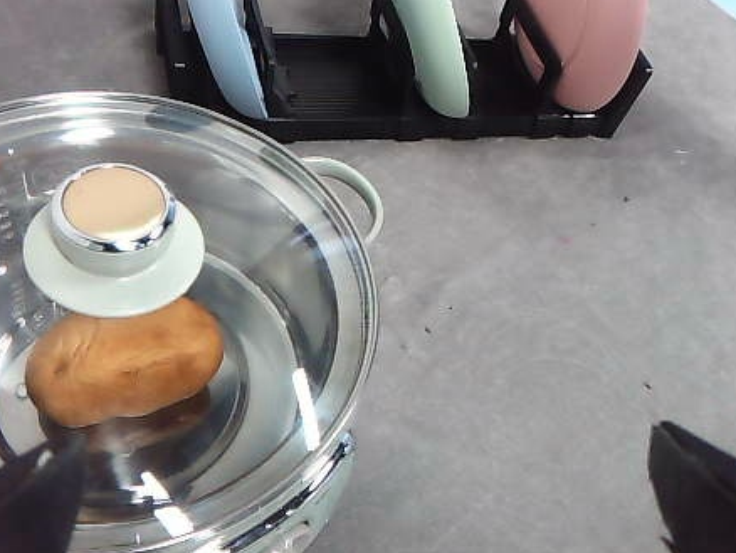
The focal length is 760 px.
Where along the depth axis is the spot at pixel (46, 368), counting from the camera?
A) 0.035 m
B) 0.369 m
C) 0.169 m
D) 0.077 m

B

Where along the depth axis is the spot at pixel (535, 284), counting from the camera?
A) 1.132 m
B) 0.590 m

B

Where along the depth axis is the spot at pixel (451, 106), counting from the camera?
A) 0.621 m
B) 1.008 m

A

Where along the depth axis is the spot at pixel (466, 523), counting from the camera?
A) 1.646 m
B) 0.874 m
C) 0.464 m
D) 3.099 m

C

